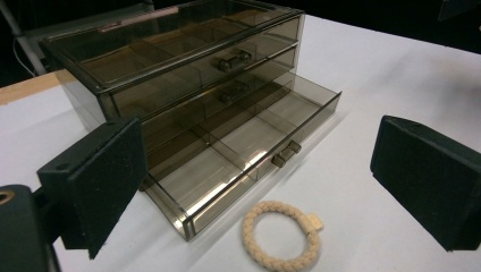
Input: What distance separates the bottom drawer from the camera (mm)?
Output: approx. 267 mm
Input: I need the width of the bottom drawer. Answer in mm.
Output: approx. 88 mm
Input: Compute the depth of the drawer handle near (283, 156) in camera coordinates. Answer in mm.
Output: approx. 231 mm
